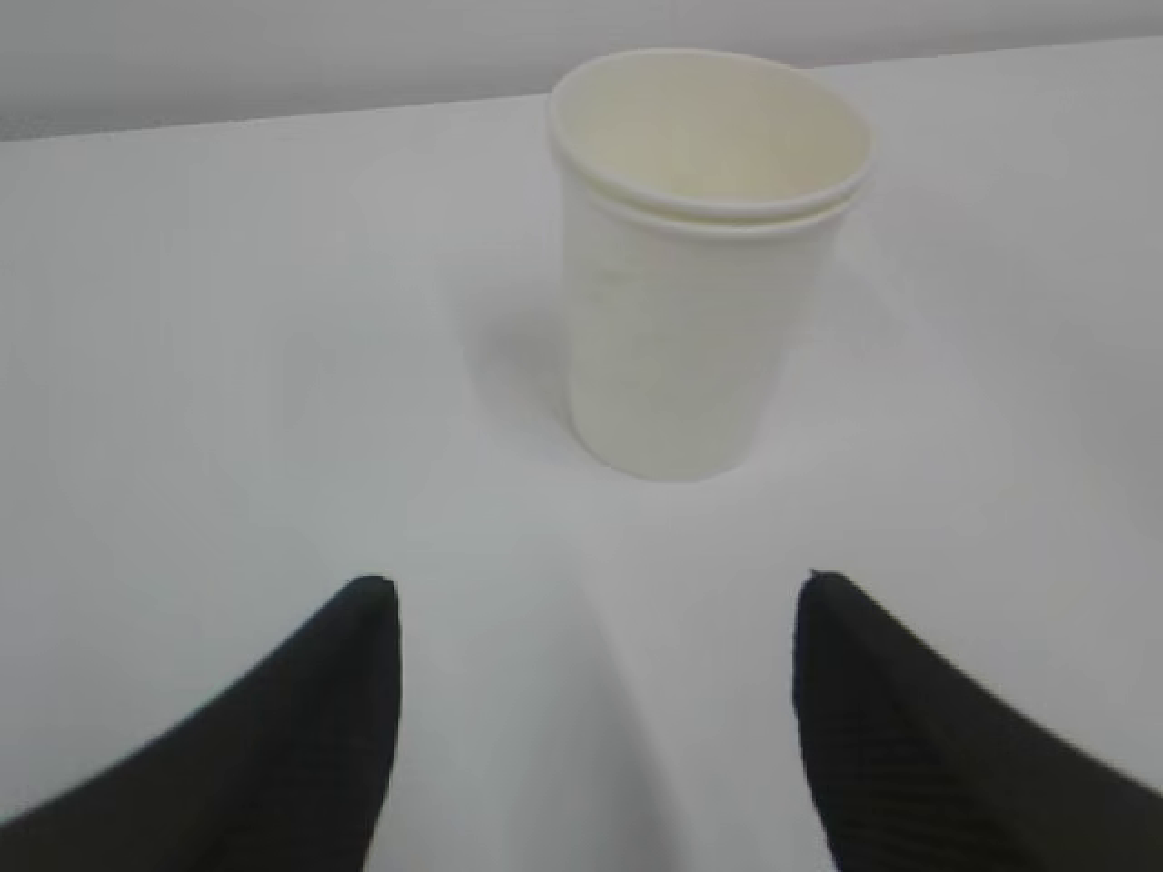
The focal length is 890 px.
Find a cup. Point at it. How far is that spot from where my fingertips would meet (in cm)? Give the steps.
Where the fingertips would meet: pixel (598, 641), depth ≈ 12.0 cm
Cup: pixel (713, 168), depth ≈ 22.6 cm
Forward = object depth - fingertip depth = 22.6 - 12.0 = 10.6 cm
Right of the fingertips ≈ 3.1 cm
Down from the fingertips ≈ -9.2 cm
Distance = √(forward² + right² + down²) = √(10.6² + 3.1² + (-9.2)²) = 14.4 cm
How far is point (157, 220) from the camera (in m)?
0.303
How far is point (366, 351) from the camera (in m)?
0.258
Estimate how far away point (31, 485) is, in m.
0.212
